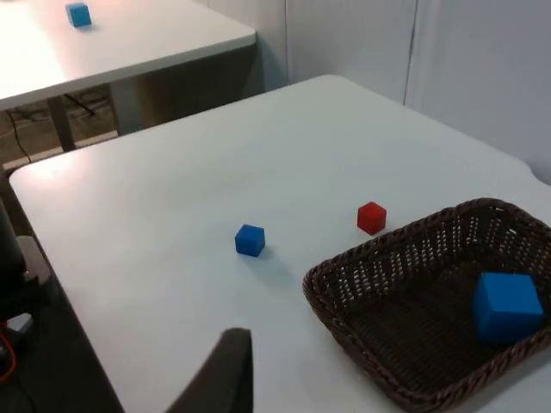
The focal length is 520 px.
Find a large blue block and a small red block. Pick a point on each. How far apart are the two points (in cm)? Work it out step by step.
Large blue block: at (506, 306), depth ~ 51.3 cm
Small red block: at (371, 218), depth ~ 69.3 cm
Offset in the image plane ~ 13.0 cm
Depth offset = 69.3 - 51.3 = 18.0 cm
Straight-line distance = sqrt(offset in the image plane**2 + depth offset**2) = sqrt(13.0**2 + 18.0**2) = 22.2 cm
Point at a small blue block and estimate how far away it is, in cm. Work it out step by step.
Location: (249, 240)
Edge pixels: (234, 237), (265, 243)
Size in pixels = sqrt((265 - 234)**2 + (243 - 237)**2) = 32 px
Physical size ~ 4.1 cm
Distance from the camera = focal length * physical size / size in pixels = 520 * 4.1 / 32 = 66.6 cm
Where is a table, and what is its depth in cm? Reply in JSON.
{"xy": [154, 181], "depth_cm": 83.2}
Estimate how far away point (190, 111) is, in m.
1.634
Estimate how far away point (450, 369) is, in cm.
52.2
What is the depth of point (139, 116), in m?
1.406
